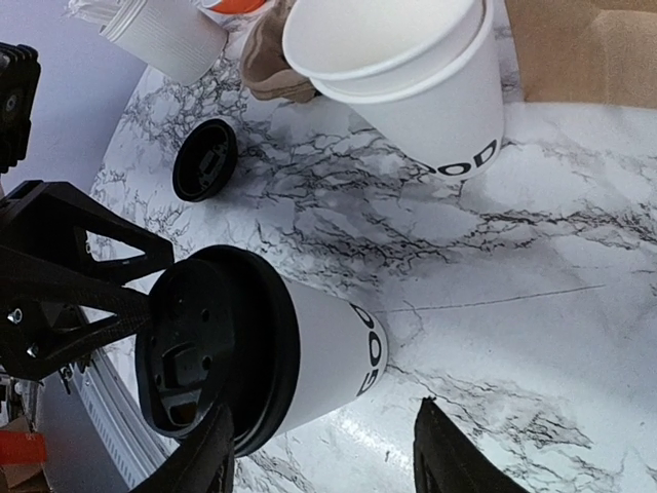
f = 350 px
The z-distance from the camera to the spot at (618, 325) is 0.14m.
The direct distance between the spot at (47, 259) and the spot at (446, 191) works out to 0.24m.
Relative to the camera, the spot at (350, 282) sits at a depth of 0.24m.
Seen from the camera, the spot at (439, 283) lies at a depth of 0.20m.
Measured from the camera, the spot at (77, 381) is 0.47m away.
